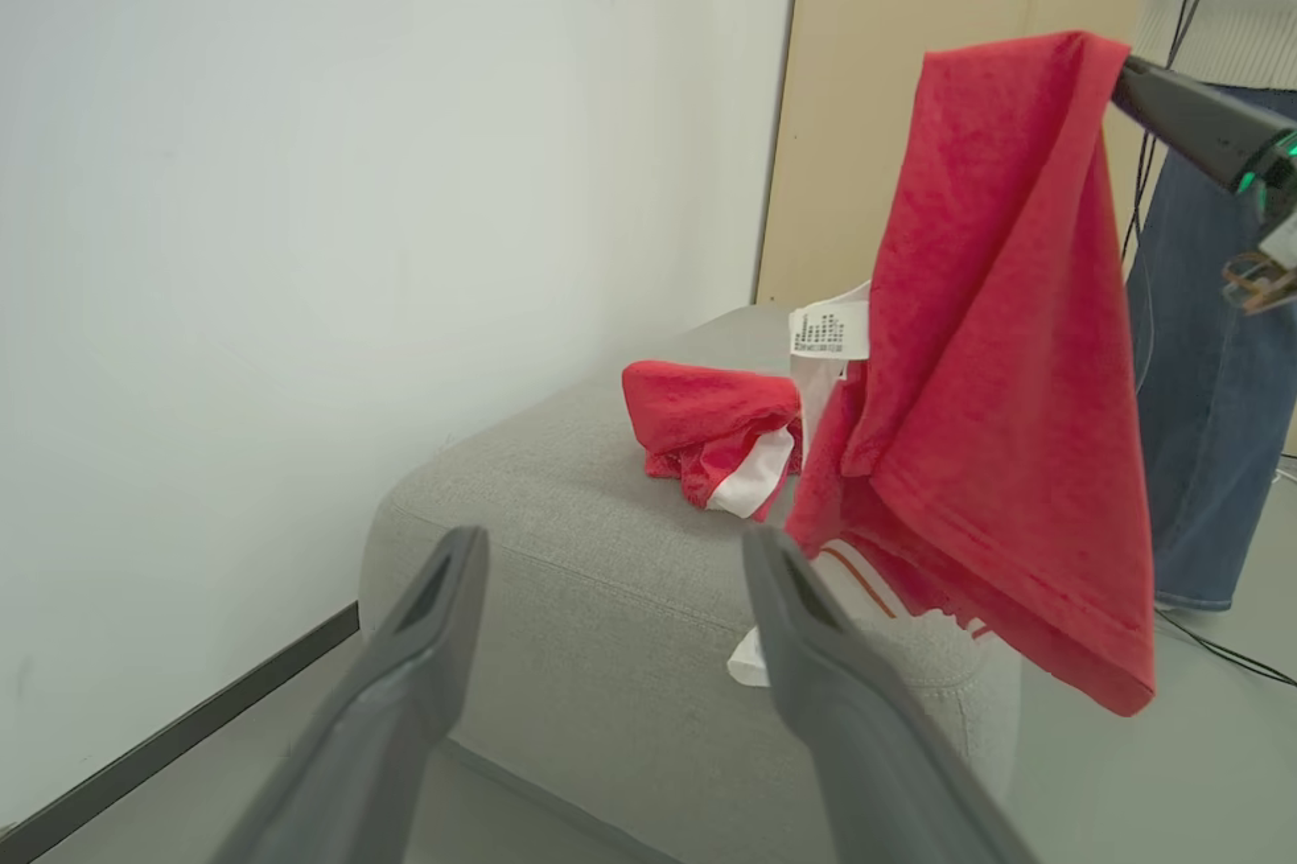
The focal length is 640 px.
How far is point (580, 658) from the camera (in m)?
0.49
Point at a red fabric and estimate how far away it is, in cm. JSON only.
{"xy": [972, 480], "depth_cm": 29.0}
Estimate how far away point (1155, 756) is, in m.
0.76
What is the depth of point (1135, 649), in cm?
28.2
